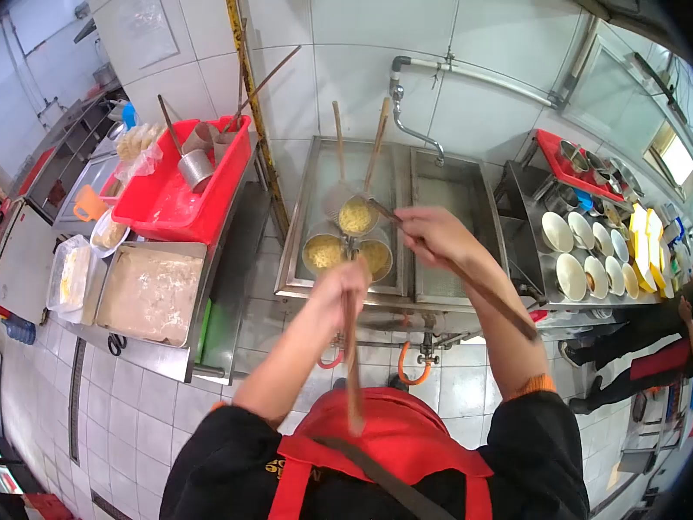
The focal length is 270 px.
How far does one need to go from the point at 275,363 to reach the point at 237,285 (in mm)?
641

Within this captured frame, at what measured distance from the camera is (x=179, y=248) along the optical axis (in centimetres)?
65.9

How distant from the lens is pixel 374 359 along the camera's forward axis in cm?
131.8

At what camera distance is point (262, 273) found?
156.7 centimetres

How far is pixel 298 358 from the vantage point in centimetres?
34.3

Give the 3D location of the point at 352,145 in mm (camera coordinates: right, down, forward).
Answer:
(23, -374, 819)

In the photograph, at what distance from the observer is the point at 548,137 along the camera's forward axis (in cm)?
65.7

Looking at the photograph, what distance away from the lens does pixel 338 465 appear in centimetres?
20.7

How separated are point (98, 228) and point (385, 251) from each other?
94.6 cm

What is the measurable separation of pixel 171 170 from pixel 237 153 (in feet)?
1.016

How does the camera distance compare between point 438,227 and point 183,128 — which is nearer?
point 438,227

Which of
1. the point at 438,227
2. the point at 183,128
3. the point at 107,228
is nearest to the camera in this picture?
the point at 438,227

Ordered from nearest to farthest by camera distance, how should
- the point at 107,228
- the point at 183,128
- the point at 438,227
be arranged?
the point at 438,227, the point at 107,228, the point at 183,128

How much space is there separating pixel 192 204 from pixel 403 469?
846mm

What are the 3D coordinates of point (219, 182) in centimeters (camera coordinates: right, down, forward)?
(-33.2, -20.4, 62.4)

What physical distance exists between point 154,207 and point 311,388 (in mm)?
1131

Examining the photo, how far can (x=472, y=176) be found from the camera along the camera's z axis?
0.924 metres

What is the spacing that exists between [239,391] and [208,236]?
0.433 m

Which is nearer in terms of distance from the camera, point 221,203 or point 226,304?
point 221,203

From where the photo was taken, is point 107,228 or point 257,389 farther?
point 107,228

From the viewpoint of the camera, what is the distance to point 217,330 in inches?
33.14

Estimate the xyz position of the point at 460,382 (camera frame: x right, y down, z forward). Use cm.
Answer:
(67.1, 70.6, 133.0)

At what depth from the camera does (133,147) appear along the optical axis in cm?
69.4
